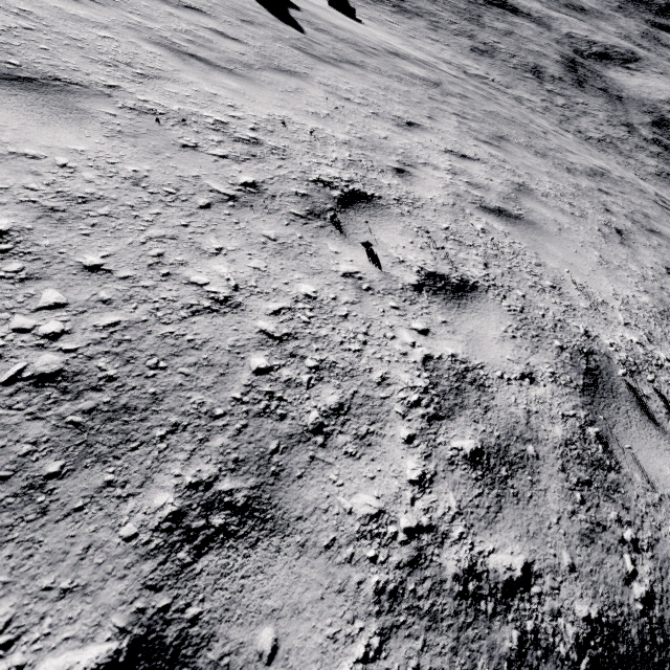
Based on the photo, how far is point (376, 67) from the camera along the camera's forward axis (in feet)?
30.2

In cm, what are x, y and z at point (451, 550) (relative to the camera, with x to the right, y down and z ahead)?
(39, 72, 113)

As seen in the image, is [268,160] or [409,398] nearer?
[409,398]

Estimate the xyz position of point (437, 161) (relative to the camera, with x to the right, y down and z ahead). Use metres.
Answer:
(1.42, -2.41, 4.67)

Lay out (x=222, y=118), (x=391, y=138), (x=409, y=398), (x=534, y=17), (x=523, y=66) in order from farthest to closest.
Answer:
(x=534, y=17) → (x=523, y=66) → (x=391, y=138) → (x=222, y=118) → (x=409, y=398)

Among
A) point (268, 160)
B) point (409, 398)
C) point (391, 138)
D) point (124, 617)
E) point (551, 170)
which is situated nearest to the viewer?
point (124, 617)

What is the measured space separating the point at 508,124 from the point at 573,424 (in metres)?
12.0

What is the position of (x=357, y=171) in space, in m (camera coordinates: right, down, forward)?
(0.21, -1.55, 3.17)

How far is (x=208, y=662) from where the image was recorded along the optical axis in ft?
2.52

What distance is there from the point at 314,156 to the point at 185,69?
187cm

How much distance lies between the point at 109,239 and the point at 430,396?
158 centimetres

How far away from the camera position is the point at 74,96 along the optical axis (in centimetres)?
217

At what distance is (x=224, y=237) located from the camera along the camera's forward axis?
5.74 ft

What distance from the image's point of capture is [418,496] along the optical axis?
1204 millimetres

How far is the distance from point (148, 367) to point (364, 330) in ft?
3.16

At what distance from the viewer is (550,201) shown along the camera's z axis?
18.0 ft

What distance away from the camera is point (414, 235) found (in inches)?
105

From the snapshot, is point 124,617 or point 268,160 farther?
point 268,160

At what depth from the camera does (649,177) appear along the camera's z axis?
26.4 metres

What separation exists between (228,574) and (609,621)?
133 centimetres

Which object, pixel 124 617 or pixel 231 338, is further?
pixel 231 338

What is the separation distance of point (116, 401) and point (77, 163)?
1.40 meters

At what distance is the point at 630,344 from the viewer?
2889 mm
